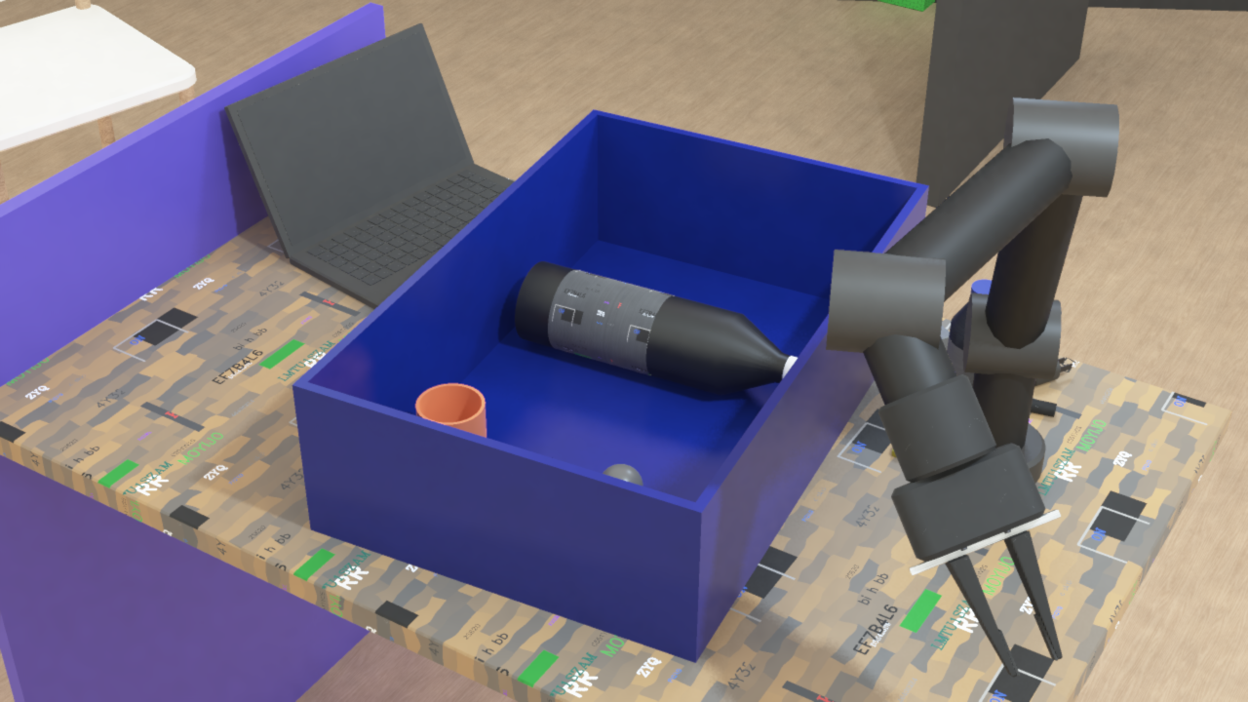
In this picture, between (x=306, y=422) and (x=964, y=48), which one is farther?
(x=964, y=48)

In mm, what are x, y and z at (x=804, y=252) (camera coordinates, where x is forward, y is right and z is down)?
(1975, 203, -111)

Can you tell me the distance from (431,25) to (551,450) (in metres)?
2.88

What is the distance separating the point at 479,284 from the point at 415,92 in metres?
0.43

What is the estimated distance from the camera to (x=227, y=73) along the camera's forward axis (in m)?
4.23

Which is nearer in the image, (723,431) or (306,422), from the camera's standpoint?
(306,422)

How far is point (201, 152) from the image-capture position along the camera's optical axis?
2.01 metres

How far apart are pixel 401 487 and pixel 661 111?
8.545ft

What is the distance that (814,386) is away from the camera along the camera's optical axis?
1.65 metres

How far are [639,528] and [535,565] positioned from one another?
0.13 m

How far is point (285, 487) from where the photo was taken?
1720 millimetres

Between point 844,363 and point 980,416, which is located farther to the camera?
point 844,363

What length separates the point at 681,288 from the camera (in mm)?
2012

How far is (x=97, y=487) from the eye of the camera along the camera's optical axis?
173.1 cm

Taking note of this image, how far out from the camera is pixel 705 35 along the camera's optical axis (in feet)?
14.49

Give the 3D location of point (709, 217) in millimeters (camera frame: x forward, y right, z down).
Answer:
(2009, 98, -152)

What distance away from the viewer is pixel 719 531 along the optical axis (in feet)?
4.88

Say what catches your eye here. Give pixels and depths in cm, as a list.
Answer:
- laptop (364, 165): 212.0 cm
